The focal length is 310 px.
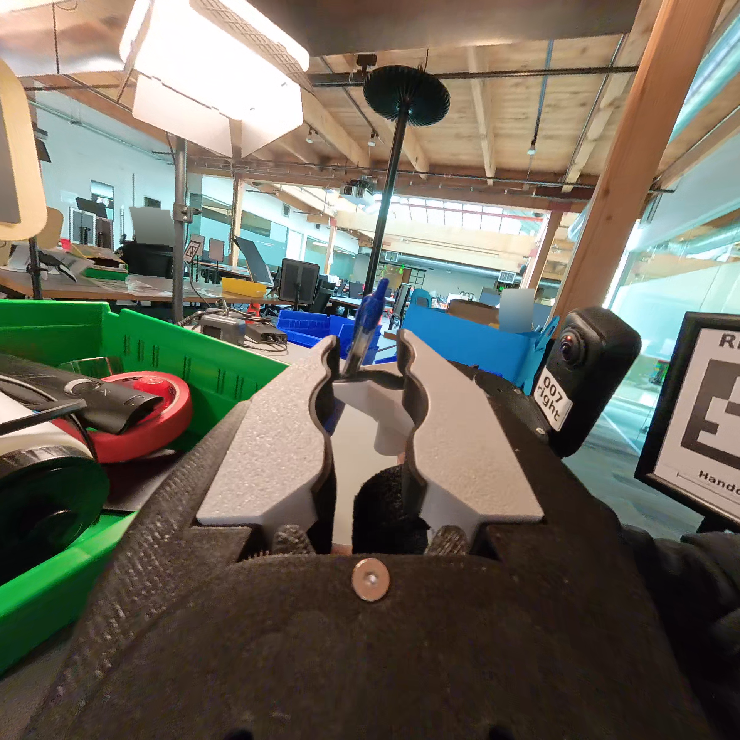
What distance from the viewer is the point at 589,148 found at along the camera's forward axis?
3769 millimetres

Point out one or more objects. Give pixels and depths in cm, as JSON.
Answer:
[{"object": "black-and-white roll", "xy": [40, 480], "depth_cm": 15.4}, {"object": "red wheel", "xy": [179, 412], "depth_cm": 27.3}, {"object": "green bin", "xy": [180, 360], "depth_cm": 32.3}, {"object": "pen", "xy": [366, 316], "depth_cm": 17.2}, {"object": "framed marker sign", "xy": [700, 420], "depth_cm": 49.8}]

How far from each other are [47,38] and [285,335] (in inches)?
192.83

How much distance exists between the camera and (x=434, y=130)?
14.412 ft

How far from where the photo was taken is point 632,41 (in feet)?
7.74

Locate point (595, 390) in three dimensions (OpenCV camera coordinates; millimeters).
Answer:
(138, 13, 189)

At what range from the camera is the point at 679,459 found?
20.53 inches

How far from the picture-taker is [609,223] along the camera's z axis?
1387 millimetres

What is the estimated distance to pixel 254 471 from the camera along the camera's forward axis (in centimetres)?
7.3

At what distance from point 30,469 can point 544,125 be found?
5.34m

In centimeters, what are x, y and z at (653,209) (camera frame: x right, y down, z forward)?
(379.9, -214.8, 415.5)

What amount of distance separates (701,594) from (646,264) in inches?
213.76

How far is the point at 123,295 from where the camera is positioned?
60.73 inches

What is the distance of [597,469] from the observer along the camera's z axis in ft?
7.97

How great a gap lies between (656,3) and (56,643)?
3.68m

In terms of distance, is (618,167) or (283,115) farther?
(618,167)

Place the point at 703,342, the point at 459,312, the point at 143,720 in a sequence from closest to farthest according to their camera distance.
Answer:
the point at 143,720
the point at 703,342
the point at 459,312

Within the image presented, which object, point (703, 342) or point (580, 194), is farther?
point (580, 194)
